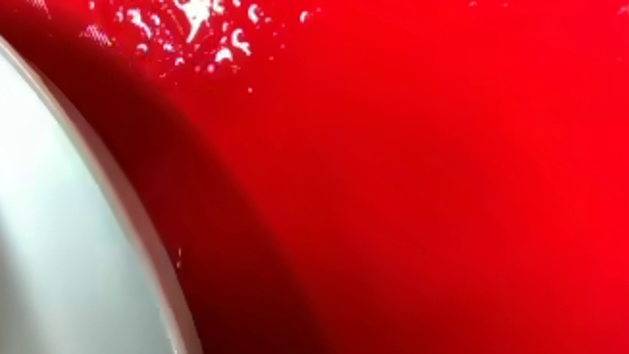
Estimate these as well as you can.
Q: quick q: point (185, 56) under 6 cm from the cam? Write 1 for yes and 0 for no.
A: 0
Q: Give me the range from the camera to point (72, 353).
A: The photo places point (72, 353) at a depth of 9.4 cm.
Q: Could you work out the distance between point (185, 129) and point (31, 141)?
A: In the real scene, point (185, 129) and point (31, 141) are separated by 2.6 cm, point to point.
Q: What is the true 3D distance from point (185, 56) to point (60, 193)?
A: The distance from point (185, 56) to point (60, 193) is 2.9 cm.
